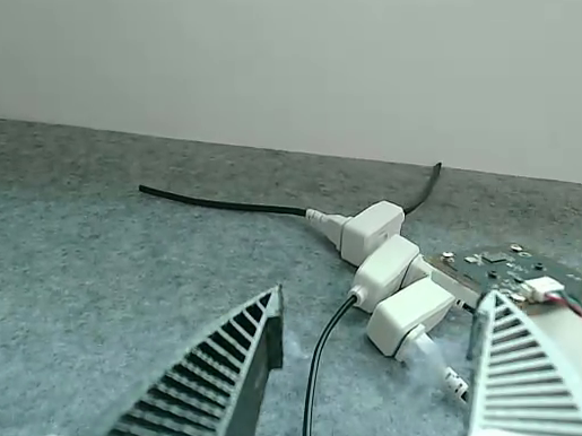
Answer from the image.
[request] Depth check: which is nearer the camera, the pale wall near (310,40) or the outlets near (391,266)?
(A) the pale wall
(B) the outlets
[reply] B
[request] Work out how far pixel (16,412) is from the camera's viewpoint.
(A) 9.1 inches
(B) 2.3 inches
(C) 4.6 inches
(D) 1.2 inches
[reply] A
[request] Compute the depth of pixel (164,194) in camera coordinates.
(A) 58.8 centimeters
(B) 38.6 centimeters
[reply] B
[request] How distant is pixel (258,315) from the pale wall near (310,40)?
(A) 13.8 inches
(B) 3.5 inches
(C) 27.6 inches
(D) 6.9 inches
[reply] A
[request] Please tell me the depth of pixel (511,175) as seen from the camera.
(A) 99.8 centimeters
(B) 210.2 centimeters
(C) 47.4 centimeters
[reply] C
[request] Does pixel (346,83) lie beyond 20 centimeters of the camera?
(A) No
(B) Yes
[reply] B
